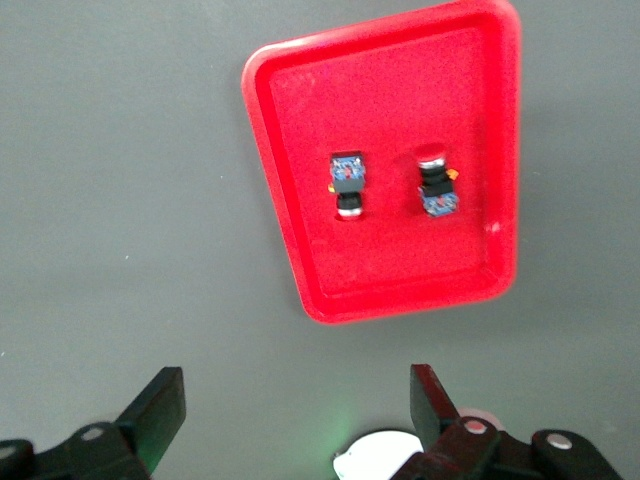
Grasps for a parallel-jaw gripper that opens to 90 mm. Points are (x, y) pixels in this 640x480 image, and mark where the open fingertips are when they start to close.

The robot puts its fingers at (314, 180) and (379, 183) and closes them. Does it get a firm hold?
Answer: Yes

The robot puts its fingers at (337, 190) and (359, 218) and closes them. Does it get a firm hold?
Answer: No

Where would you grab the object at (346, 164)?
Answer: [[317, 189], [378, 182]]

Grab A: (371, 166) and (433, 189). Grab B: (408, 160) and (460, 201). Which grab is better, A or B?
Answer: B

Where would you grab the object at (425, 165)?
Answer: [[409, 187], [464, 178]]

